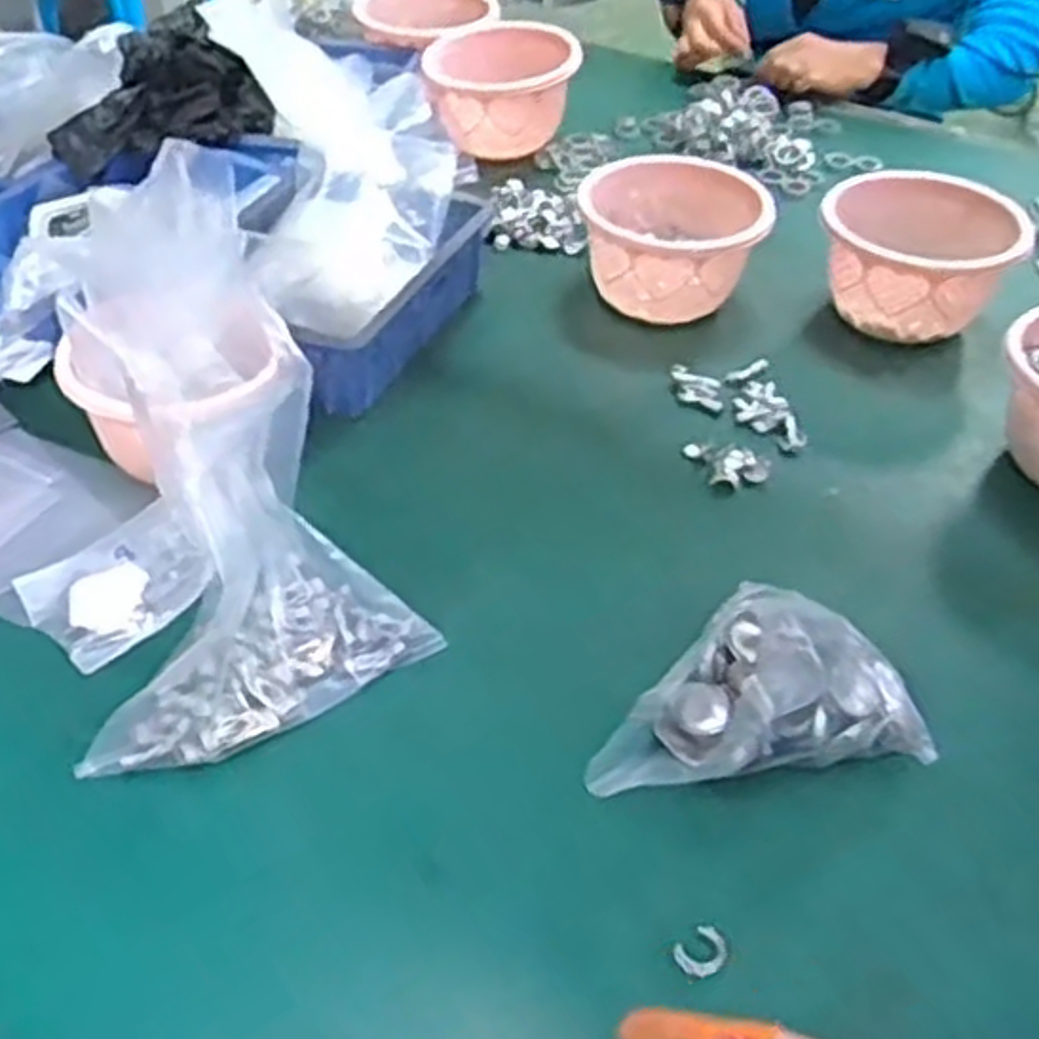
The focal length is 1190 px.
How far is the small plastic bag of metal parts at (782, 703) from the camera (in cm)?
63.6
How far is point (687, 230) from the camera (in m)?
0.939
